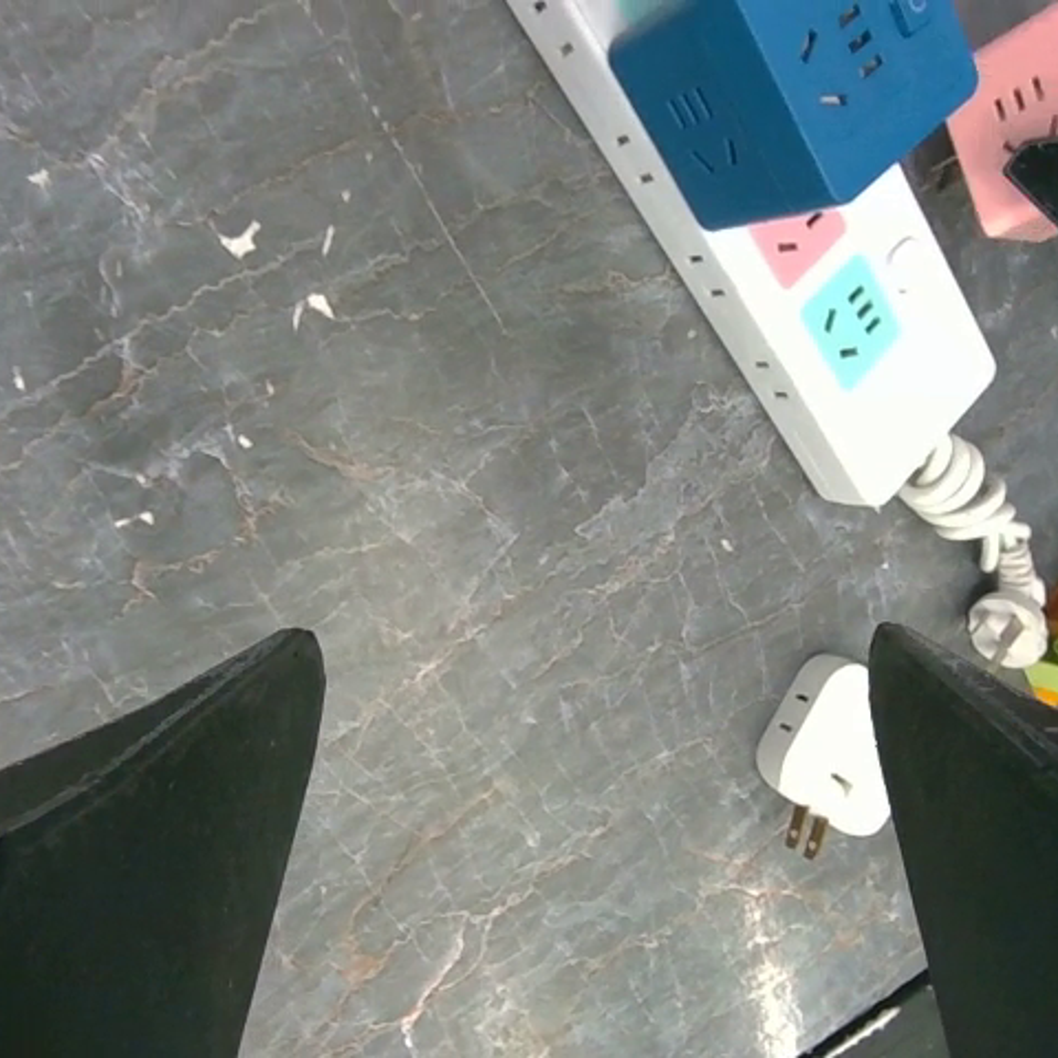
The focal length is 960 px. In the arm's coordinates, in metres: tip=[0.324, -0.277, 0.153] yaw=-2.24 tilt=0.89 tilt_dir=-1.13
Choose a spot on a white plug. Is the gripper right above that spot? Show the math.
White plug: pixel (818, 761)
Spot straight below the gripper: (355, 550)
Error right in the image ≈ 0.167 m
Error up in the image ≈ -0.090 m
Image right, in the arm's axes = (cos(yaw), sin(yaw)) = (cos(-2.24), sin(-2.24)) = (-0.620, -0.784)
Image up, in the arm's axes = (-sin(yaw), cos(yaw)) = (0.784, -0.620)
Move = error right × image right + error up × image up = 0.167 × (-0.620, -0.784) + (-0.090) × (0.784, -0.620) = (-0.174, -0.075) m
New position = tip + move = (0.324, -0.277) + (-0.174, -0.075) = (0.150, -0.352) m
Length of the move = √((-0.174)² + (-0.075)²) = 0.189 m
Lined up (within 0.02 m)? 0.189 ≥ 0.02, so no
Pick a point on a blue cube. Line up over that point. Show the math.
Blue cube: pixel (785, 89)
Spot straight below the gripper: (355, 550)
Error right in the image ≈ 0.079 m
Error up in the image ≈ 0.112 m
Image right, in the arm's axes = (cos(yaw), sin(yaw)) = (cos(-2.24), sin(-2.24)) = (-0.620, -0.784)
Image up, in the arm's axes = (-sin(yaw), cos(yaw)) = (0.784, -0.620)
Move = error right × image right + error up × image up = 0.079 × (-0.620, -0.784) + 0.112 × (0.784, -0.620) = (0.039, -0.131) m
New position = tip + move = (0.324, -0.277) + (0.039, -0.131) = (0.363, -0.408) m
Length of the move = √(0.039² + (-0.131)²) = 0.137 m
Lined up before moving (within 0.02 m)? 0.137 ≥ 0.02, so no
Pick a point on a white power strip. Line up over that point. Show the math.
White power strip: pixel (865, 417)
Spot straight below the gripper: (355, 550)
Error right in the image ≈ 0.166 m
Error up in the image ≈ 0.037 m
Image right, in the arm's axes = (cos(yaw), sin(yaw)) = (cos(-2.24), sin(-2.24)) = (-0.620, -0.784)
Image up, in the arm's axes = (-sin(yaw), cos(yaw)) = (0.784, -0.620)
Move = error right × image right + error up × image up = 0.166 × (-0.620, -0.784) + 0.037 × (0.784, -0.620) = (-0.074, -0.153) m
New position = tip + move = (0.324, -0.277) + (-0.074, -0.153) = (0.250, -0.430) m
Length of the move = √((-0.074)² + (-0.153)²) = 0.170 m
Lined up before moving (within 0.02 m)? 0.170 ≥ 0.02, so no
